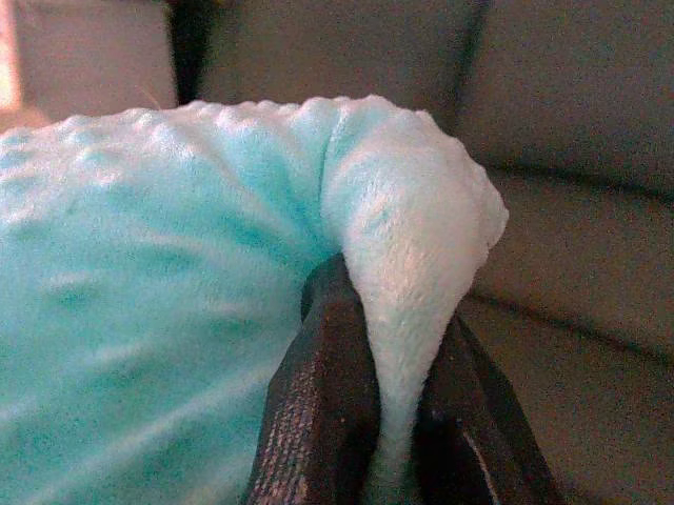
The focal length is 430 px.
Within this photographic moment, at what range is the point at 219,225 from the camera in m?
0.101

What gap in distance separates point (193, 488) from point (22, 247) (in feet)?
0.198

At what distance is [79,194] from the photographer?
9.8 cm

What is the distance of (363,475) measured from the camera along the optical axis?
61 millimetres

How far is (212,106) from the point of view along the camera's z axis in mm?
138

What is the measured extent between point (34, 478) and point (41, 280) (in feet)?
0.120

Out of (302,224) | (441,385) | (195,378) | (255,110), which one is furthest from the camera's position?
(255,110)

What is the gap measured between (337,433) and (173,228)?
0.062m

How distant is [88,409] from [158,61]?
1029mm

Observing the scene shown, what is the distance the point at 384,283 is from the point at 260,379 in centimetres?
3.7

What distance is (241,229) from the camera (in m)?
0.103

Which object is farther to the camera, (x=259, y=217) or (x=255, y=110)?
(x=255, y=110)

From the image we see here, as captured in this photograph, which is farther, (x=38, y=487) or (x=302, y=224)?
(x=302, y=224)

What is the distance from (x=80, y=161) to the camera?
11.0cm

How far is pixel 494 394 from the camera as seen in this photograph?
0.207ft

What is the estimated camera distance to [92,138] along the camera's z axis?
0.121 meters

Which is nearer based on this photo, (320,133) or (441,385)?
(441,385)

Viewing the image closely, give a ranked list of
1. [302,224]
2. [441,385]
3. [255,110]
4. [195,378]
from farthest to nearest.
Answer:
[255,110] > [302,224] > [195,378] > [441,385]

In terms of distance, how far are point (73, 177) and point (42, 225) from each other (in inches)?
0.69

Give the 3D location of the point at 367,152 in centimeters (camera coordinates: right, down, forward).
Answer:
(0.8, -2.3, 10.1)

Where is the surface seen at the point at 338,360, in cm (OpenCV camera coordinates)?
(0.1, 1.7, 6.2)

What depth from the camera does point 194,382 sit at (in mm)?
83

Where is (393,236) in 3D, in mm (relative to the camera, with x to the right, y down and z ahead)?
(10, -2, 70)
